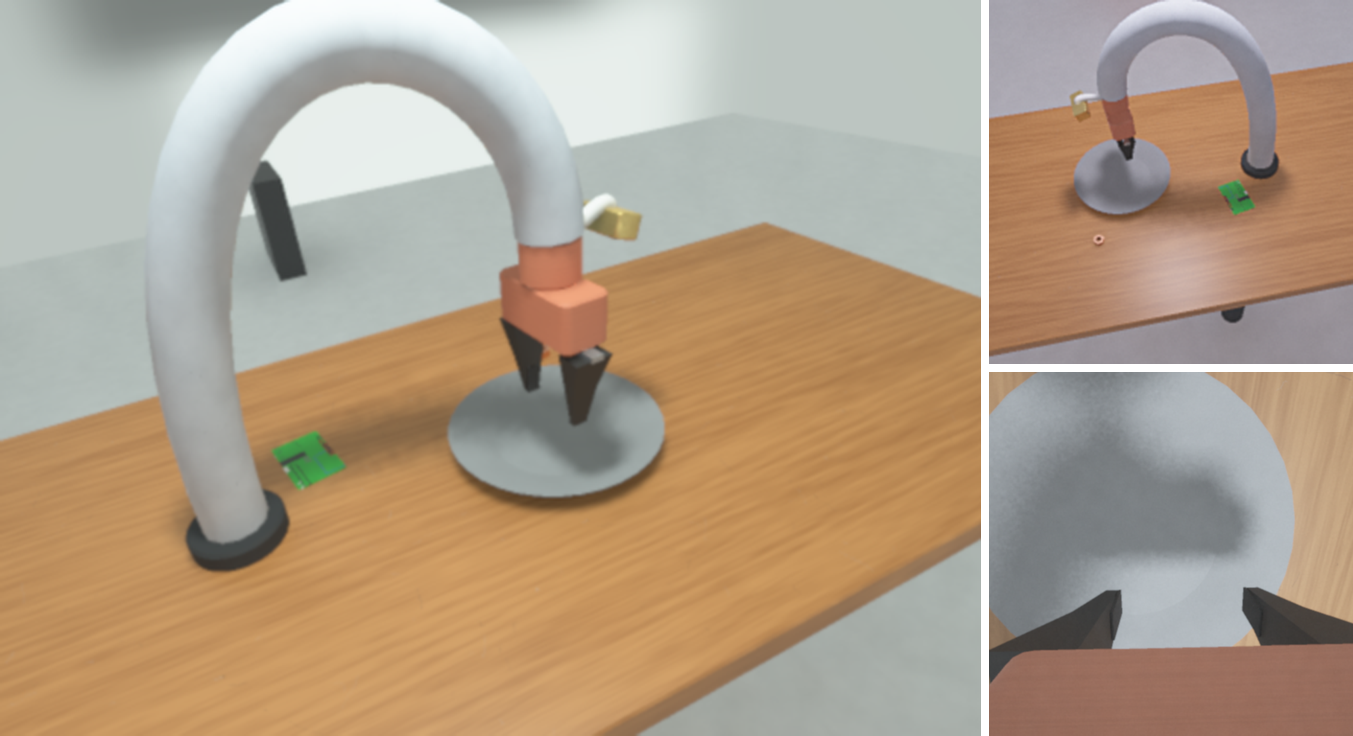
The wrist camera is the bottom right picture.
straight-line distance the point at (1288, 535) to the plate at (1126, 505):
11.5cm
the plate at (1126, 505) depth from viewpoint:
21.3cm
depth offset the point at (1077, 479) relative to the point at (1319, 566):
-3.1cm
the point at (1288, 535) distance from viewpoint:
20.7cm
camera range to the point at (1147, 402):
18.6cm
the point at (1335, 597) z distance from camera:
24.6cm
